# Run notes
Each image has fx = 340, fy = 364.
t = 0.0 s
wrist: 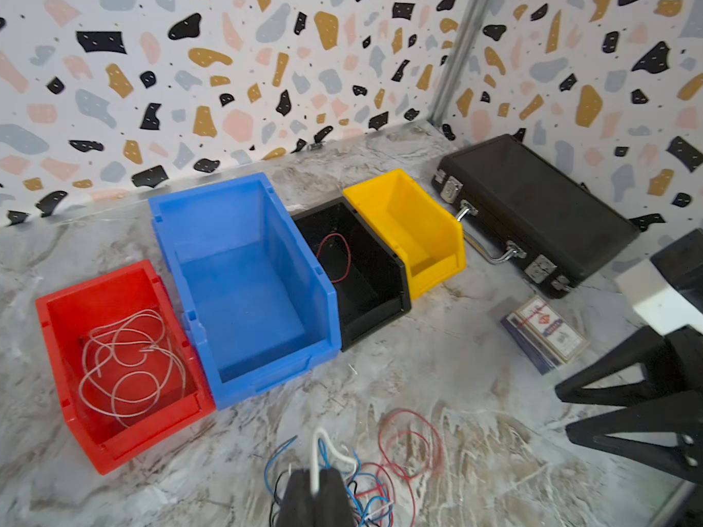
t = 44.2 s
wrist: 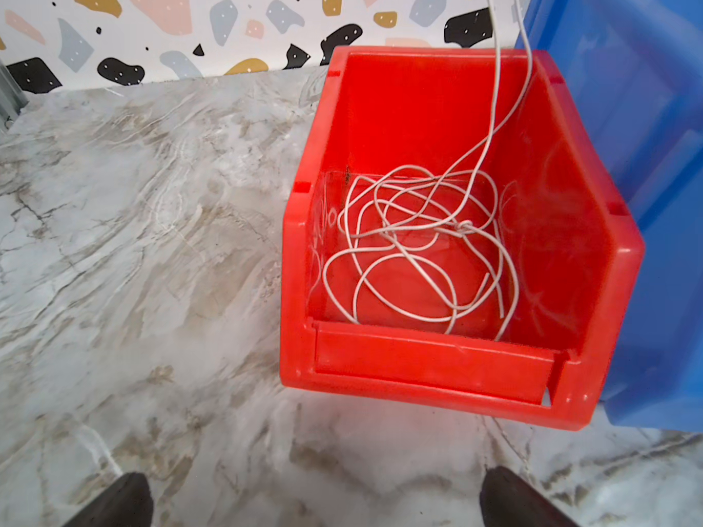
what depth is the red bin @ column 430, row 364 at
5.1 in

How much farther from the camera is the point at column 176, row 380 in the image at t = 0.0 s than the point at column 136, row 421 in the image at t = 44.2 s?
9.0 in

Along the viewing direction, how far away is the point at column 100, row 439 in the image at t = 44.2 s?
5.7 in

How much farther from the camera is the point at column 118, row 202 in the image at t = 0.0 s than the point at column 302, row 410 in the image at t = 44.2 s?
14.7 in

